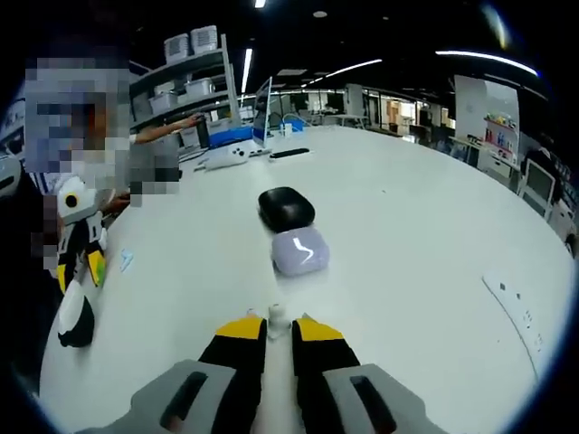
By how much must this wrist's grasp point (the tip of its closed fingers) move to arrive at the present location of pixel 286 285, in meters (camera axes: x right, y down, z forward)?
(-0.008, -0.008, 0.029)

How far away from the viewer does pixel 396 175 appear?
1.094 ft

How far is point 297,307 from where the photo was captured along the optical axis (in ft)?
0.45

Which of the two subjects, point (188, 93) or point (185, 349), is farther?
point (188, 93)

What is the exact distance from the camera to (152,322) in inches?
5.05

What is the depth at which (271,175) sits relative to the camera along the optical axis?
0.39 meters

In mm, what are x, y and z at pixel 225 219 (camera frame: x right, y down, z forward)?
(-80, -14, 262)

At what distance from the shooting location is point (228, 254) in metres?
0.20

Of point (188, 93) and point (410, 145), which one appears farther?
point (188, 93)

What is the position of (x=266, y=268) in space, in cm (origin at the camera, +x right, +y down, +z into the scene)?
(-1.5, 3.7, 17.6)

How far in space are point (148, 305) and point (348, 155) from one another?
1.754ft

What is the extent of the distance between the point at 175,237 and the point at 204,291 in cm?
12.1

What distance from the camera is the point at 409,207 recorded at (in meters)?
0.23

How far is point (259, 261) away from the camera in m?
0.18

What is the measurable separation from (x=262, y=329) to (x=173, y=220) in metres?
0.27

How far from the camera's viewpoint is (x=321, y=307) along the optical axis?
0.439 ft

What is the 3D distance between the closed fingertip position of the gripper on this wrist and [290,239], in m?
0.06

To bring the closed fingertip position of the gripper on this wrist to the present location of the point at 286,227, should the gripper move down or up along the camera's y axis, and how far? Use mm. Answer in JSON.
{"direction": "up", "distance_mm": 57}

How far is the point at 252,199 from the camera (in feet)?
1.00

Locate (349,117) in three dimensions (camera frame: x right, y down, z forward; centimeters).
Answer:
(196.8, -327.1, 462.2)

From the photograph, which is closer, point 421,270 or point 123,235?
point 421,270

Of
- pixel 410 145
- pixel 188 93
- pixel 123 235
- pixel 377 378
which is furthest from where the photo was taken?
pixel 188 93

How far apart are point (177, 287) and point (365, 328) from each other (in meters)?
0.17

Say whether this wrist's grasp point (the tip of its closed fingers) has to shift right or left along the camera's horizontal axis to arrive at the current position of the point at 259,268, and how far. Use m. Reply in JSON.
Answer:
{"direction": "left", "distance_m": 0.033}

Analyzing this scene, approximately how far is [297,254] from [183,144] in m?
2.35

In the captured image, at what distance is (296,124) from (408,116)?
5.29 metres

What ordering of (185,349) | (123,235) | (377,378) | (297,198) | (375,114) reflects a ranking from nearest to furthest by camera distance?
1. (377,378)
2. (185,349)
3. (297,198)
4. (123,235)
5. (375,114)
